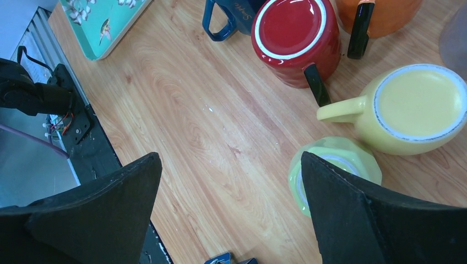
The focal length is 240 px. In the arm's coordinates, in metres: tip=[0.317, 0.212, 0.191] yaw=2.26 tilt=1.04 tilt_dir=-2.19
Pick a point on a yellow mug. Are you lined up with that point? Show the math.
Yellow mug: at (406, 114)
Going straight down, the gripper lands at: (284, 157)
Offset right in the picture ~ 0.114 m
Offset up in the picture ~ 0.031 m
Picture right, in the arm's axes = (cos(yaw), sin(yaw)) = (cos(2.26), sin(2.26)) = (-0.636, 0.772)
Picture up, in the arm's axes = (-sin(yaw), cos(yaw)) = (-0.772, -0.636)
Move = offset right * picture right + offset up * picture up = 0.114 * (-0.636, 0.772) + 0.031 * (-0.772, -0.636) = (-0.096, 0.068) m
Target = tip + move = (0.317, 0.212) + (-0.096, 0.068) = (0.221, 0.280) m
Length of the move = sqrt((-0.096)**2 + 0.068**2) = 0.118 m
Lined up (within 0.02 m)? 0.118 >= 0.02, so no
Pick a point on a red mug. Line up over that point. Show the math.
Red mug: at (296, 41)
Going straight down, the gripper lands at: (284, 157)
Offset right in the picture ~ 0.036 m
Offset up in the picture ~ 0.109 m
Picture right, in the arm's axes = (cos(yaw), sin(yaw)) = (cos(2.26), sin(2.26)) = (-0.636, 0.772)
Picture up, in the arm's axes = (-sin(yaw), cos(yaw)) = (-0.772, -0.636)
Move = offset right * picture right + offset up * picture up = 0.036 * (-0.636, 0.772) + 0.109 * (-0.772, -0.636) = (-0.107, -0.042) m
Target = tip + move = (0.317, 0.212) + (-0.107, -0.042) = (0.210, 0.170) m
Length of the move = sqrt((-0.107)**2 + (-0.042)**2) = 0.115 m
Already lined up (within 0.02 m)? 0.115 >= 0.02, so no
